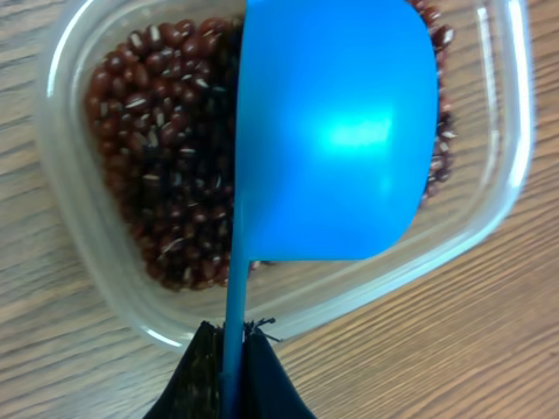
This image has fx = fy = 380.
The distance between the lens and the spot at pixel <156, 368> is 0.183 m.
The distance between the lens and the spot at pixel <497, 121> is 0.245 m.
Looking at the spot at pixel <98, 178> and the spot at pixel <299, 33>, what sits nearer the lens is the spot at pixel <299, 33>.
